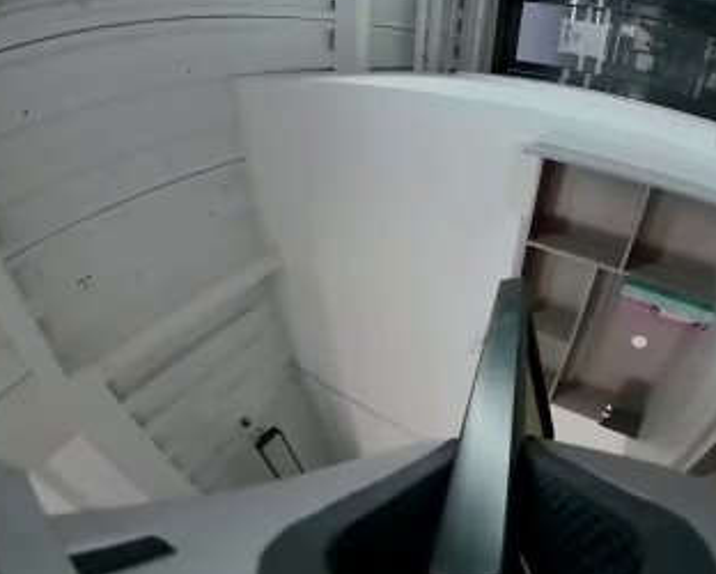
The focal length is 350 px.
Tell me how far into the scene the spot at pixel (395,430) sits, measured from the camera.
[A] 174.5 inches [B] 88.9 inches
B

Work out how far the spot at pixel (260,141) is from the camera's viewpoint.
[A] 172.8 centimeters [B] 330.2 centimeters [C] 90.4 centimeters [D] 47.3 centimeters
A

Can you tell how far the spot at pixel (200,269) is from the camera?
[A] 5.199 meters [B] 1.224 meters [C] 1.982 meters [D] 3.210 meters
C

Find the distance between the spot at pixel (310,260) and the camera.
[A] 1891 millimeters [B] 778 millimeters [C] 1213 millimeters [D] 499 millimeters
A

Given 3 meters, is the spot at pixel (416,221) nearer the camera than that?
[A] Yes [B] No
A

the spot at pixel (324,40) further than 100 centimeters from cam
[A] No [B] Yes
B

